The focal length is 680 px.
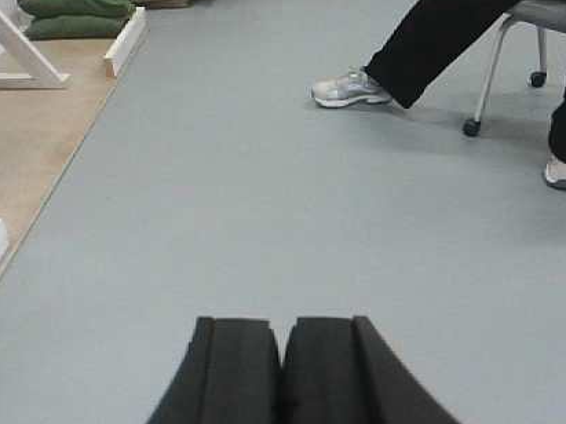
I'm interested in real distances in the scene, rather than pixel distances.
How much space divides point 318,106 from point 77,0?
4.098ft

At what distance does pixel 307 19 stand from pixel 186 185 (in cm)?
154.3

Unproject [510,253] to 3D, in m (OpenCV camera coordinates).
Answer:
(0.547, 0.101, 1.663)

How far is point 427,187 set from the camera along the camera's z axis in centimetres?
191.9

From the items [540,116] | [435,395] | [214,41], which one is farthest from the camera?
[214,41]

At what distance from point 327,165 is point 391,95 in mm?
406

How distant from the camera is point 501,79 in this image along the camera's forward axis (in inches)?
100.73

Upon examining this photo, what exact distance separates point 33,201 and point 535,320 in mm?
1294

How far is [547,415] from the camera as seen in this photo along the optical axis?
125.4 centimetres

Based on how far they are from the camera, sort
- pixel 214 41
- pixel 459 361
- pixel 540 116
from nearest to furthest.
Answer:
pixel 459 361, pixel 540 116, pixel 214 41

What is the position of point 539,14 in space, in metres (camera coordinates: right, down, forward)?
(0.722, -0.559, 1.925)

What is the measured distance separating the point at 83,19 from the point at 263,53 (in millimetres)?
804

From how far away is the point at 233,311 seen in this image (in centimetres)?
147.9

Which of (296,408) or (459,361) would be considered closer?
(296,408)

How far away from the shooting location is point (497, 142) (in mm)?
2141

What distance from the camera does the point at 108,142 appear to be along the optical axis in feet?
7.120

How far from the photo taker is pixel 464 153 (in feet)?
6.836

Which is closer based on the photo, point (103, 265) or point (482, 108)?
point (103, 265)

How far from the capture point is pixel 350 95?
236.3cm

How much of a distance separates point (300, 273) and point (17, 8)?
2137mm

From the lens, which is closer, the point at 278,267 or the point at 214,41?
the point at 278,267

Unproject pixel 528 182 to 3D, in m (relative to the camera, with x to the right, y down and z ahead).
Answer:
(0.692, -0.084, 1.943)

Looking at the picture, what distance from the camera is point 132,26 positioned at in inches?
113.61
